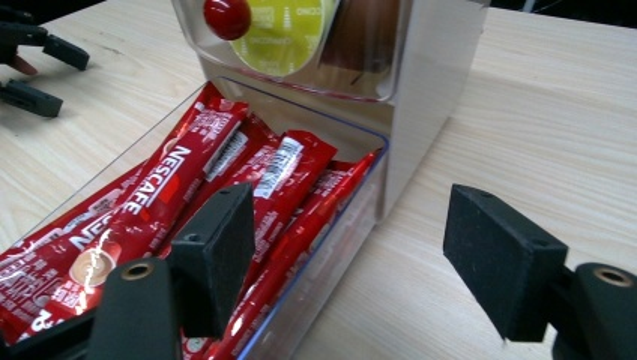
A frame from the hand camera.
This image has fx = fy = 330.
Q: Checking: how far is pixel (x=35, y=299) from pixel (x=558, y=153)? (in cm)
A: 32.7 cm.
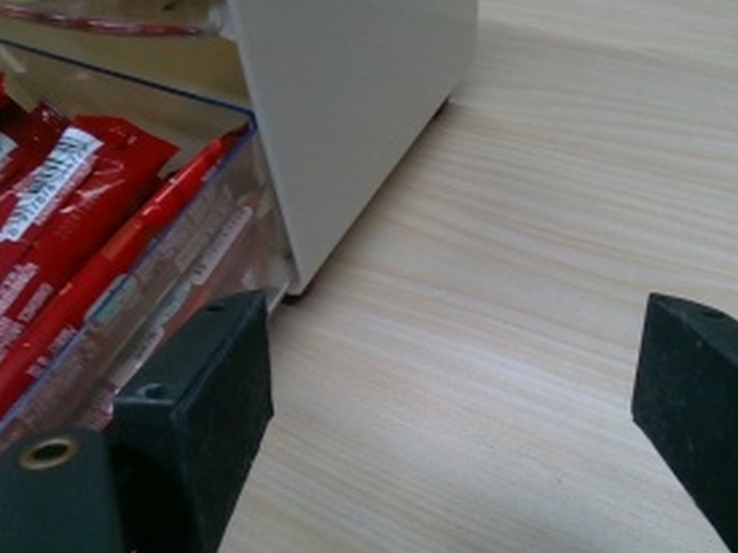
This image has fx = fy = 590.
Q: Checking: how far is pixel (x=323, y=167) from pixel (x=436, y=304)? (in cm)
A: 6.4 cm.
